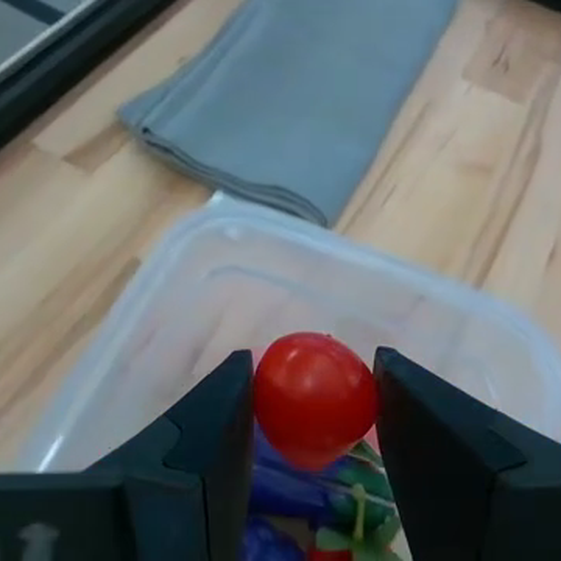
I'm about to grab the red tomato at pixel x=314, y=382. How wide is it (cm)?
2.3 centimetres

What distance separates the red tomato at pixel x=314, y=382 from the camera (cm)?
9.0 centimetres

